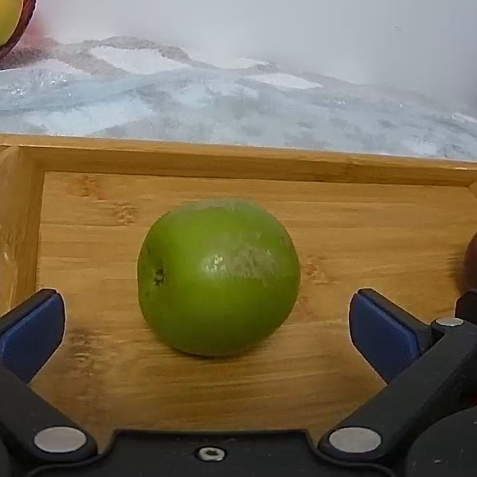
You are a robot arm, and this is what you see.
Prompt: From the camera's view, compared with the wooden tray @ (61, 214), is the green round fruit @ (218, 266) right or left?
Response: right

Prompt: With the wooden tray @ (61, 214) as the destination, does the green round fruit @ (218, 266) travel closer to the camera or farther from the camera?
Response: farther

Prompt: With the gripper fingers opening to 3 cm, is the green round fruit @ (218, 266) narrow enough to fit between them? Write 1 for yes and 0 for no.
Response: 0

